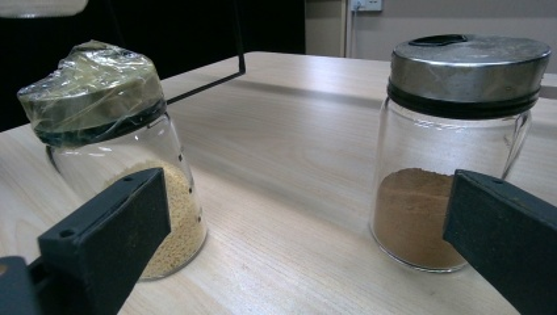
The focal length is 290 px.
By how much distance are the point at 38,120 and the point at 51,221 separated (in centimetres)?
13.7

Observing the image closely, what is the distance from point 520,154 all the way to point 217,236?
0.25 metres

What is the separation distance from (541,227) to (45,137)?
16.2 cm

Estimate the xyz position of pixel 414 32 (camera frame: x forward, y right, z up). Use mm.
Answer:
(1465, 704, 649)

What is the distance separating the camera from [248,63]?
23.00 inches

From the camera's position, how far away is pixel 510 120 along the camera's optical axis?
0.10m

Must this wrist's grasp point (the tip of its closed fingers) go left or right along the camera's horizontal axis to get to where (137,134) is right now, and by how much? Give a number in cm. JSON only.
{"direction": "left", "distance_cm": 7.0}

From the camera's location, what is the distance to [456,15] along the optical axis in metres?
1.32

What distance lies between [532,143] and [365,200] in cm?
16.9

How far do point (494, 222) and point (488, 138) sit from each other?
0.05 metres

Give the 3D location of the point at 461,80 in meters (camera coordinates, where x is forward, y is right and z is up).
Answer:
(0.100, 0.065, 0.027)

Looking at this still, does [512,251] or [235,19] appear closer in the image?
[512,251]

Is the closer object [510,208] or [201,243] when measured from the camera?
[510,208]

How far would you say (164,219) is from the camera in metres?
0.09

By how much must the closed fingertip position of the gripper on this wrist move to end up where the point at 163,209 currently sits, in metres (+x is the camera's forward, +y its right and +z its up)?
(-0.025, -0.044, -0.009)

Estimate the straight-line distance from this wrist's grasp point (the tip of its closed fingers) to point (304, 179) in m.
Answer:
0.12

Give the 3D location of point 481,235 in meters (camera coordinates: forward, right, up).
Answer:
(0.076, 0.055, -0.021)

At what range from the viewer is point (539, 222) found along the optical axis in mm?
61

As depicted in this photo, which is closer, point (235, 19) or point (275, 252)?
point (275, 252)

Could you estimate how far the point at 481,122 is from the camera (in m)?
0.10

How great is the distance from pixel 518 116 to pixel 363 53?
1.74 meters

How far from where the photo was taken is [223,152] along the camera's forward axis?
277 mm

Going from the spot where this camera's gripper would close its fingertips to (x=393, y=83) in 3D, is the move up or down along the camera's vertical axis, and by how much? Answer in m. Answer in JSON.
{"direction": "up", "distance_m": 0.039}

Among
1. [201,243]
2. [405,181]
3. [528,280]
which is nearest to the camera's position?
[528,280]

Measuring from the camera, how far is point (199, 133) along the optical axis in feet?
1.05

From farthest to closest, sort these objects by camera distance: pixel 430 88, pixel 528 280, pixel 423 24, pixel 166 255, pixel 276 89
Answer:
pixel 423 24 > pixel 276 89 > pixel 166 255 > pixel 430 88 > pixel 528 280

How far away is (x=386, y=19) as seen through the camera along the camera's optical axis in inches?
59.79
